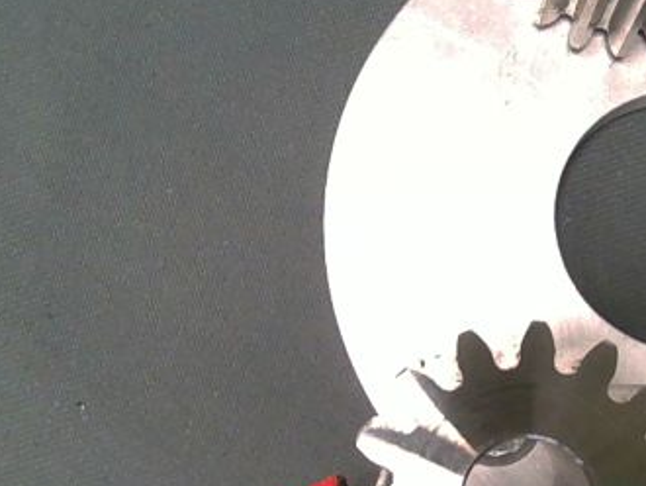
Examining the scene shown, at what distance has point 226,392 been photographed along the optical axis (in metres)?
0.147

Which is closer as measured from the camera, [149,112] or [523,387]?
[523,387]

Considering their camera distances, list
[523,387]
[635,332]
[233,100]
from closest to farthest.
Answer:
[523,387] < [635,332] < [233,100]

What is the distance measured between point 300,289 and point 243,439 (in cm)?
3.1

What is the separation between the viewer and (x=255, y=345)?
5.83 inches

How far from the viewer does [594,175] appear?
14.5 centimetres

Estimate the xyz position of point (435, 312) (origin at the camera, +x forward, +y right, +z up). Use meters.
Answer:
(0.138, 0.021, -0.013)

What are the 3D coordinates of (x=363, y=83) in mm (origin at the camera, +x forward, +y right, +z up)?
(149, 8, 30)

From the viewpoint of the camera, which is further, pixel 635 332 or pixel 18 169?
pixel 18 169

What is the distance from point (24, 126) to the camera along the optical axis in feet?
0.535

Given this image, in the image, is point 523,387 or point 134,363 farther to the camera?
point 134,363

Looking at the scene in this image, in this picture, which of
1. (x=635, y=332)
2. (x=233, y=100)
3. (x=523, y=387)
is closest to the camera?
(x=523, y=387)

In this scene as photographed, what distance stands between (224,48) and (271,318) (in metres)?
0.055

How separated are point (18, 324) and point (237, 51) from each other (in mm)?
68

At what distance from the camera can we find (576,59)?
14.4 centimetres

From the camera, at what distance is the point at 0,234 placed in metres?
0.159

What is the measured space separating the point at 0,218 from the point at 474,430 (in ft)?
0.371

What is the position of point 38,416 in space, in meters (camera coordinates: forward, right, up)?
(0.151, -0.053, -0.033)

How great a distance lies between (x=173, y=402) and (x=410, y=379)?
74 mm

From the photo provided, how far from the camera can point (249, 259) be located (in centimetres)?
15.2

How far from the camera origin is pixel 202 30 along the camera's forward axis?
163 mm

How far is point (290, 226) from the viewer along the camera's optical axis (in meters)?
0.152
